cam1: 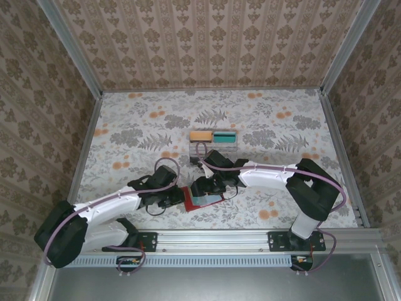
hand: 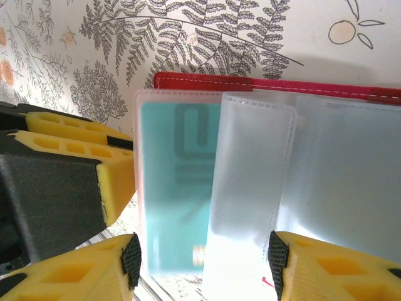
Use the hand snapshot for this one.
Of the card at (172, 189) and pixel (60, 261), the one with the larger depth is the card at (172, 189).
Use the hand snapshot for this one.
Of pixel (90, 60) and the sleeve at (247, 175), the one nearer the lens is the sleeve at (247, 175).
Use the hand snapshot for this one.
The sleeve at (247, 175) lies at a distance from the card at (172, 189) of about 35 millimeters.
